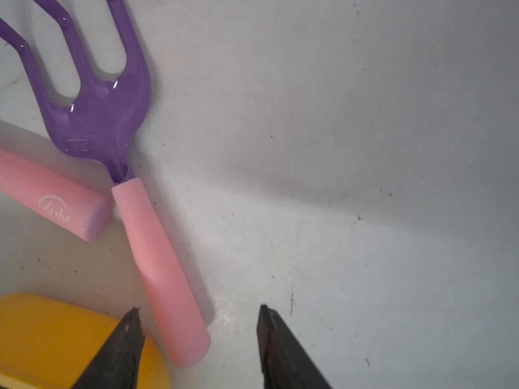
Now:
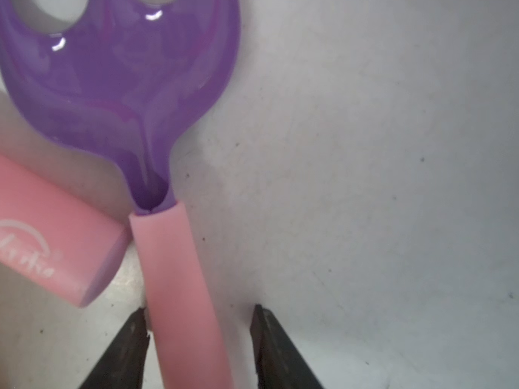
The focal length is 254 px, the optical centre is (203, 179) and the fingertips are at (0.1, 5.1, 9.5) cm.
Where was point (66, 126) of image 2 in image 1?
[77, 148]
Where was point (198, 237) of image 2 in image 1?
[151, 201]
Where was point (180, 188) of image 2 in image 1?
[137, 172]
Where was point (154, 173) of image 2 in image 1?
[121, 163]
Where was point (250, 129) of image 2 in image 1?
[169, 135]
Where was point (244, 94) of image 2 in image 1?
[162, 117]
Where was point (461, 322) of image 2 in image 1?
[330, 241]
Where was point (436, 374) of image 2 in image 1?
[324, 282]
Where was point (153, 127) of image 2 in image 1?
[116, 142]
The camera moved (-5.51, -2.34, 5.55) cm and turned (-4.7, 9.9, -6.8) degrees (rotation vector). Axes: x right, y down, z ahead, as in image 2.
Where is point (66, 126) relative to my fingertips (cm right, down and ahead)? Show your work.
Same point in image 1: (77, 148)
Lens distortion: small
With the camera's turn undone = (77, 148) rotated by (4.7, -9.9, 6.8) degrees = (20, 102)
Shift in x = 20 - 66 = -46 px
Pixels from centre = 20 - 203 = -183 px
Depth = (focal length * move right - pixels from centre * move ahead) / shift = (254 * (-5.51) - (-183) * 5.55) / (-46) = (-1399.54 - (-1015.65)) / (-46) = -383.89 / (-46) = 8.3 cm
Right of the camera = (x - centre x) * depth / focal length = (66 - 203) * 8.3 / 254 = -4.5 cm
Down from the camera = (y - centre y) * depth / focal length = (126 - 179) * 8.3 / 254 = -1.7 cm
Offset = (right, down, depth) - fingertips = (-4.5, -1.7, 8.3) - (0.1, 5.1, 9.5) = (-4.6, -6.8, -1.2) cm
Between the fingers? no
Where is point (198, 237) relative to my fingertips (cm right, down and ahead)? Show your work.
Same point in image 1: (151, 201)
Lens distortion: small
With the camera's turn undone = (151, 201) rotated by (4.7, -9.9, 6.8) degrees = (102, 171)
Shift in x = 102 - 198 = -96 px
Pixels from centre = 102 - 203 = -101 px
Depth = (focal length * move right - pixels from centre * move ahead) / shift = (254 * (-5.51) - (-101) * 5.55) / (-96) = (-1399.54 - (-560.55)) / (-96) = -838.99 / (-96) = 8.7 cm
Right of the camera ≈ -0.2 cm
Down from the camera ≈ 1.8 cm
Offset = (right, down, depth) - fingertips = (-0.2, 1.8, 8.7) - (0.1, 5.1, 9.5) = (-0.3, -3.3, -0.8) cm
Between the fingers? no
